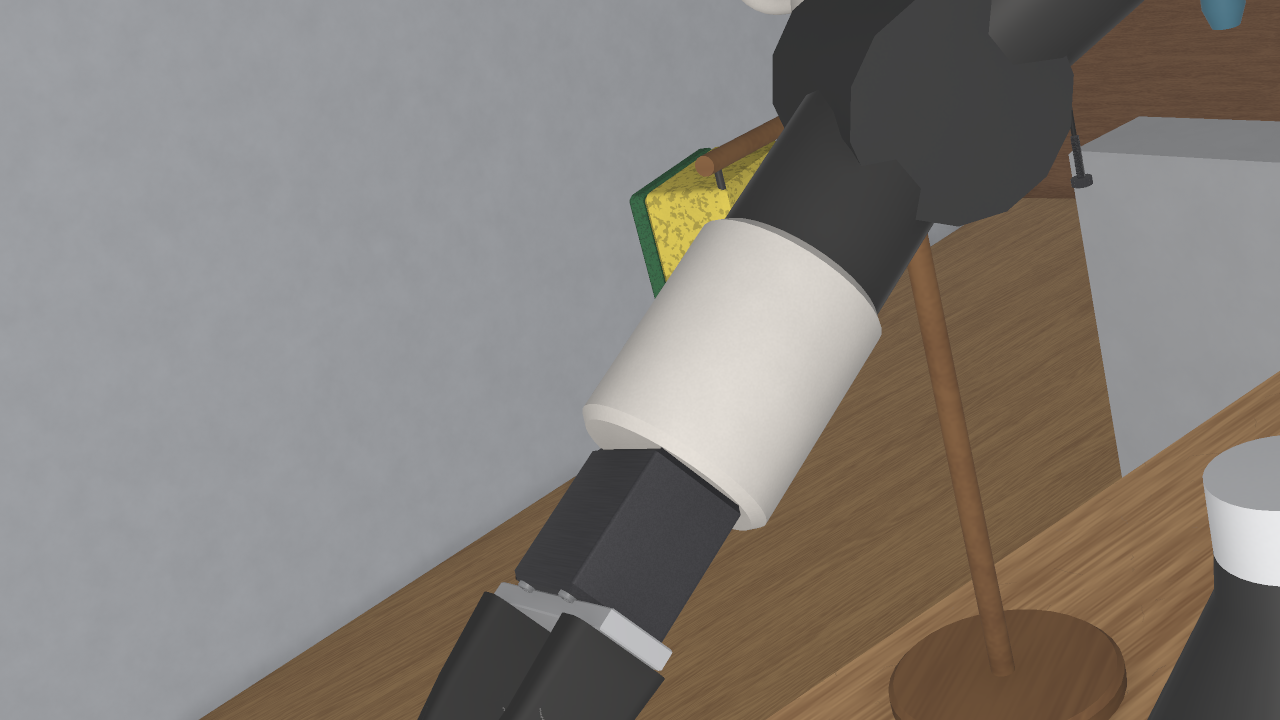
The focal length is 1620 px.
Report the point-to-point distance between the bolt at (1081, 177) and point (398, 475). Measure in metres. 2.50 m
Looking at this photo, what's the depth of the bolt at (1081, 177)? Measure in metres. 0.73 m
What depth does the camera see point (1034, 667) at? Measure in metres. 0.78 m
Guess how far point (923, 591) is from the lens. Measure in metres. 2.66 m
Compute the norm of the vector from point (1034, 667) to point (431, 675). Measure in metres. 2.14 m
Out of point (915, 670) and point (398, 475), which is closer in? point (915, 670)
